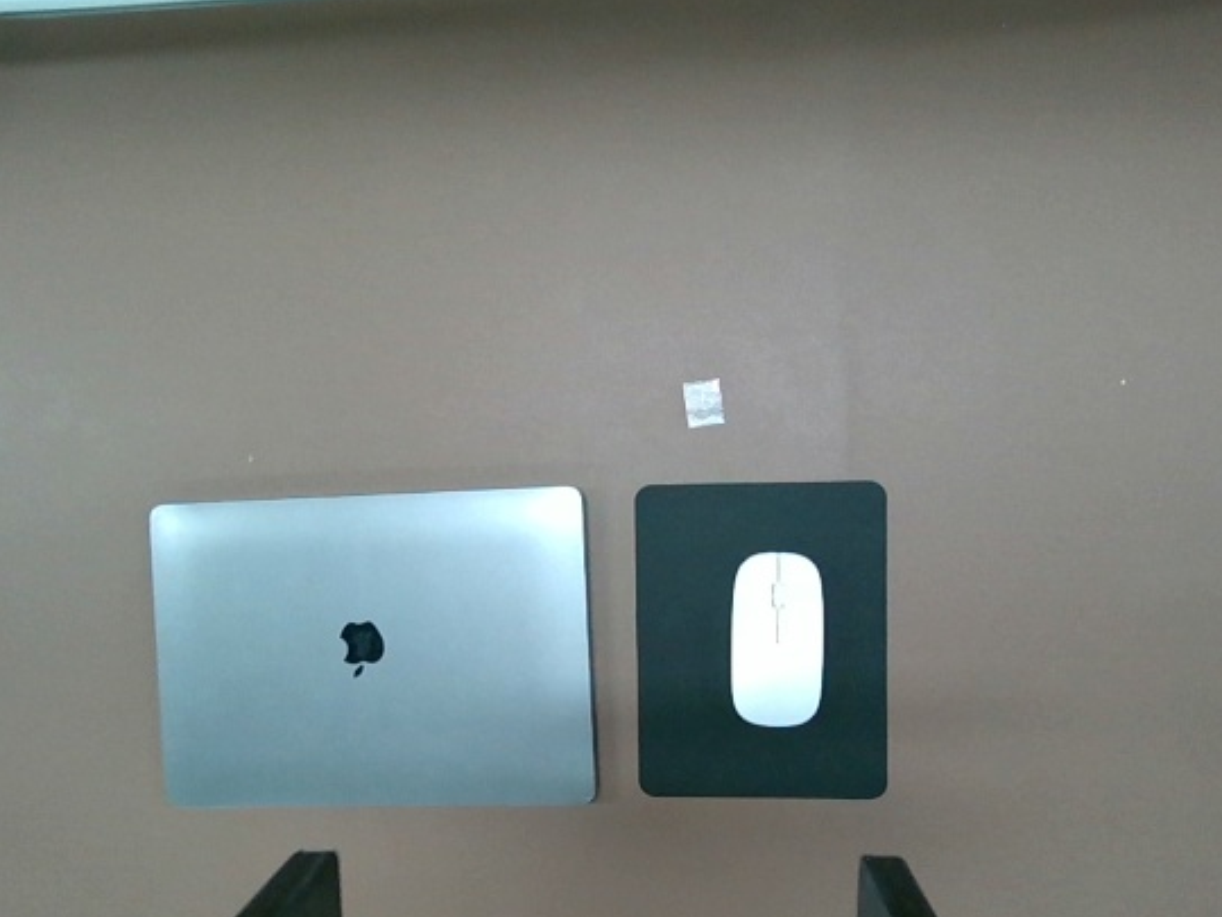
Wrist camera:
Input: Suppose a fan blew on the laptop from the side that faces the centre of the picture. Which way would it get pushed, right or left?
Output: Left
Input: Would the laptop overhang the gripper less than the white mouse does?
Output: No
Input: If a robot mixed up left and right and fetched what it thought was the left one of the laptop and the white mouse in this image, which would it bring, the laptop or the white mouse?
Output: The white mouse
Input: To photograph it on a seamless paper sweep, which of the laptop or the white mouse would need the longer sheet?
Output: The laptop
